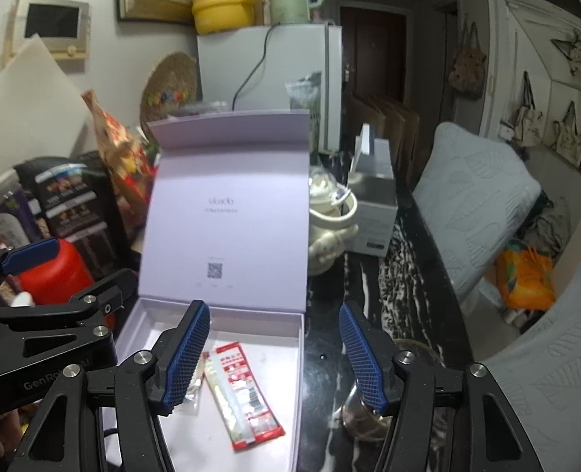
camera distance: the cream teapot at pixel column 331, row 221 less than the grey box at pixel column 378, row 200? yes
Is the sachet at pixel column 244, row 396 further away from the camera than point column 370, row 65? no
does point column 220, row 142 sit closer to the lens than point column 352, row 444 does no
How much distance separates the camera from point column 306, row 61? 74.1 cm
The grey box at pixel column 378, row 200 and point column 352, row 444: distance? 34.6 cm
